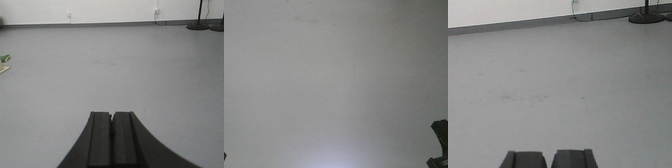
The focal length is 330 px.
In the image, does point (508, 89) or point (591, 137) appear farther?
point (508, 89)

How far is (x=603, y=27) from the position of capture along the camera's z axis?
3509 millimetres

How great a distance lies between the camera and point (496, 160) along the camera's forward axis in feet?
5.090

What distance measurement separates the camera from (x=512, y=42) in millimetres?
3342

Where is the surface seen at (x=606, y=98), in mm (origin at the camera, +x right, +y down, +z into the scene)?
(286, 93, 2031)

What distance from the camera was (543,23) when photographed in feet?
12.611

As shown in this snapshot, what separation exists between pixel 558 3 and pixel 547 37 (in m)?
0.604

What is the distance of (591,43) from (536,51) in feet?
1.720

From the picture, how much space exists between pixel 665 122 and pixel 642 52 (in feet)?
3.619

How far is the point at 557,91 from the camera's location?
2193 mm

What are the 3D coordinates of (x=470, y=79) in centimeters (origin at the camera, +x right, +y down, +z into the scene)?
(-68.9, -3.3, 252.1)

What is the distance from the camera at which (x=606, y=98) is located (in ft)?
6.694

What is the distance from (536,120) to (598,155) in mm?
488

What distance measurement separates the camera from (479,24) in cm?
380.6

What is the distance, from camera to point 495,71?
262.8 cm

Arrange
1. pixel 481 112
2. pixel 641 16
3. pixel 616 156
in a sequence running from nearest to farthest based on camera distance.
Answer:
1. pixel 616 156
2. pixel 481 112
3. pixel 641 16

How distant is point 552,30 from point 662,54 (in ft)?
4.381

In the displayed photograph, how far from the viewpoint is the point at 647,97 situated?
2005 millimetres

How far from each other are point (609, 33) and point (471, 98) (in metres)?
1.683

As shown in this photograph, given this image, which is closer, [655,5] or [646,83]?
[646,83]

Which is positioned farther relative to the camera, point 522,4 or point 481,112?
point 522,4

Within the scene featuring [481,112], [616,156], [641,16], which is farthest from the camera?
[641,16]

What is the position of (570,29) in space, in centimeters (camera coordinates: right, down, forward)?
(11.4, -59.8, 360.1)
